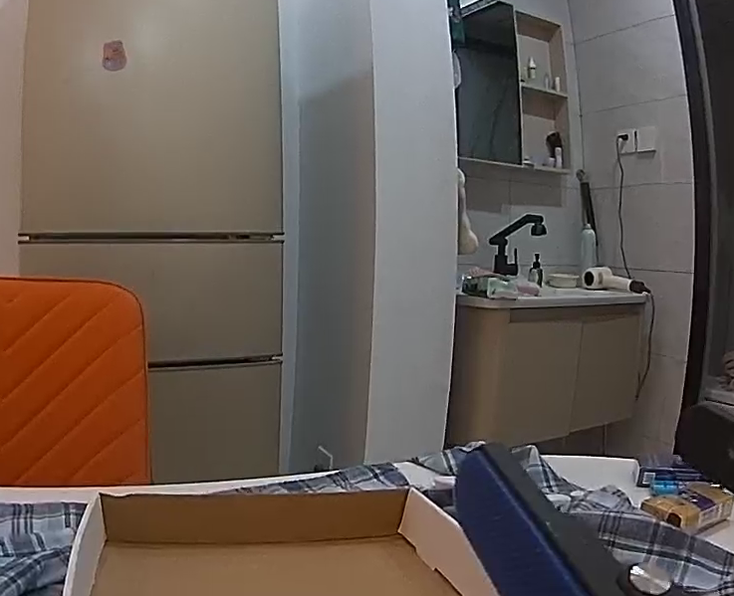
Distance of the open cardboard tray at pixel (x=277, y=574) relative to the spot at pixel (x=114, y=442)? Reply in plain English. Straight-line distance, the spot at pixel (x=114, y=442) to the open cardboard tray at pixel (x=277, y=574): 0.33 m.
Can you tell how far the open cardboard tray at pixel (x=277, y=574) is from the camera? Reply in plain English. Along the camera's viewing axis, the open cardboard tray at pixel (x=277, y=574) is 0.38 m out.
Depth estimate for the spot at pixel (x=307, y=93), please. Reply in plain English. The spot at pixel (x=307, y=93) appears at a camera distance of 1.70 m.
